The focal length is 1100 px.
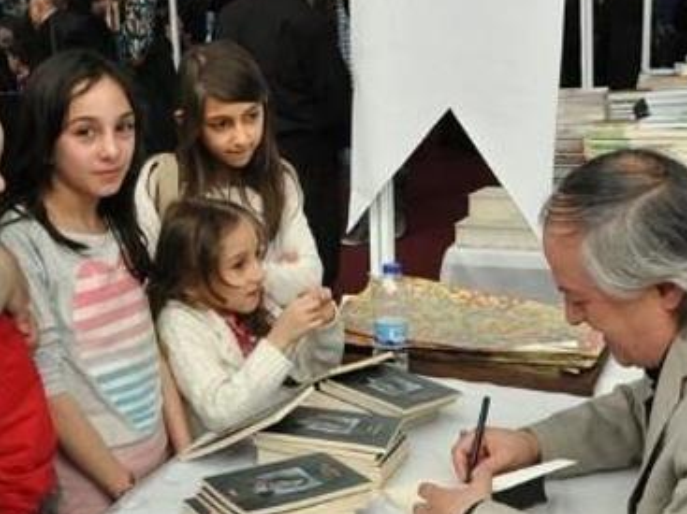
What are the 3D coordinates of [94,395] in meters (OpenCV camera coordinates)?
(-0.43, 0.24, 1.87)

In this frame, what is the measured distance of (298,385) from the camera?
2094 millimetres

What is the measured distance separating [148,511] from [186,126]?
1108mm

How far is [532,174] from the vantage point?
96.1 inches

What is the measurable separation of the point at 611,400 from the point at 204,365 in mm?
699

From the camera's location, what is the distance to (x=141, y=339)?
191 cm

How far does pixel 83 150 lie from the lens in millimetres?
1835

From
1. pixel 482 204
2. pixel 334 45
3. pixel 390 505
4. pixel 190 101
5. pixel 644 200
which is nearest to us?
pixel 644 200

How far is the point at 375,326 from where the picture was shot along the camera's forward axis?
2.31 metres

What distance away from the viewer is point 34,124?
74.0 inches

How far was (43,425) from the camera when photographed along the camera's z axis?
1.60 meters

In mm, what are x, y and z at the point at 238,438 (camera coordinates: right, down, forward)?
(-168, 291, 1755)

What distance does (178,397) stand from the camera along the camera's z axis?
2054 millimetres

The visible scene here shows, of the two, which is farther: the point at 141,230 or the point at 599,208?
the point at 141,230

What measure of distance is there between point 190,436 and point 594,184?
993 millimetres

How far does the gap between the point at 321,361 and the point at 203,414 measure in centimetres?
34

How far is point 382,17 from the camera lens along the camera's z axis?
8.12 ft

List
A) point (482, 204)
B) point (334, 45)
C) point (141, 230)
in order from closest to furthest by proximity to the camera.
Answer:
point (141, 230)
point (482, 204)
point (334, 45)

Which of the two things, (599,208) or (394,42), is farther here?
(394,42)

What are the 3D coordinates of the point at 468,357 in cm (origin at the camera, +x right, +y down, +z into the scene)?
(25, 21, 228)

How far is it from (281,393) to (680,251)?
839 millimetres

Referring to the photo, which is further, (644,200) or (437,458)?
(437,458)

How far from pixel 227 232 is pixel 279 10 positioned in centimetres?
237
